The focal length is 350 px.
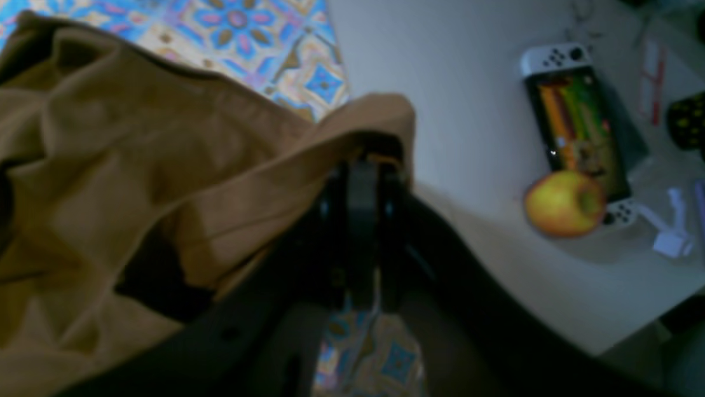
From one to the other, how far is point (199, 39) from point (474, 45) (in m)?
0.300

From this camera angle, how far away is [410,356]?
0.303m

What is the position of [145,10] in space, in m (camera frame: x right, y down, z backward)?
(-0.160, -0.145, -0.281)

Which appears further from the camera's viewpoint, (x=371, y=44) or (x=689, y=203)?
(x=689, y=203)

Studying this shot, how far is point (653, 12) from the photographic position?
0.574 m

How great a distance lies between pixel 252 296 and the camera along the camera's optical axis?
2.55 inches

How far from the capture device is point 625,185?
0.412m

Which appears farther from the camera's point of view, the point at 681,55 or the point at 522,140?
the point at 681,55

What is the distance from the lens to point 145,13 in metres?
0.281

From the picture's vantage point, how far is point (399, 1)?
0.382m

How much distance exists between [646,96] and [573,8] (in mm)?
179

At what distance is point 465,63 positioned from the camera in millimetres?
401

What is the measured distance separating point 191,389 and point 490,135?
402 mm

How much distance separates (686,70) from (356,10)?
61.9 centimetres

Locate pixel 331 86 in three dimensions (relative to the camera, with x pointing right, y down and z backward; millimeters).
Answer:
(-19, -103, -327)

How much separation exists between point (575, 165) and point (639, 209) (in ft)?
0.511

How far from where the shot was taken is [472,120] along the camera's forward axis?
387 millimetres

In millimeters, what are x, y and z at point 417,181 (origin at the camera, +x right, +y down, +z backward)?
(65, -16, -342)

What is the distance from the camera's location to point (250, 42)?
0.308 m

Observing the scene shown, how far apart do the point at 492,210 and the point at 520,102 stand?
15.2cm

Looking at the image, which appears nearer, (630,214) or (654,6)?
(630,214)
